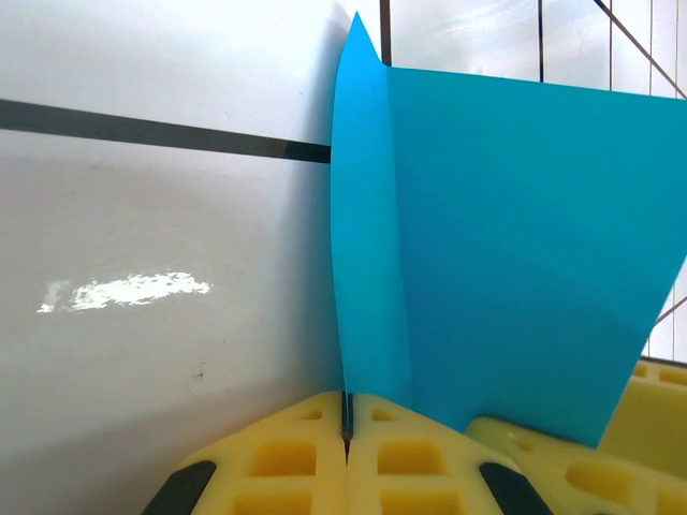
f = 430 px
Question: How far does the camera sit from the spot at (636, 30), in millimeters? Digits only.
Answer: 277

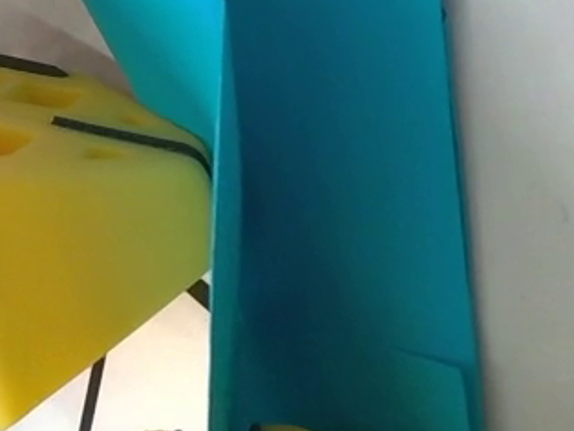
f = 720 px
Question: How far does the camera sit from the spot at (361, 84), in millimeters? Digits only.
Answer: 86

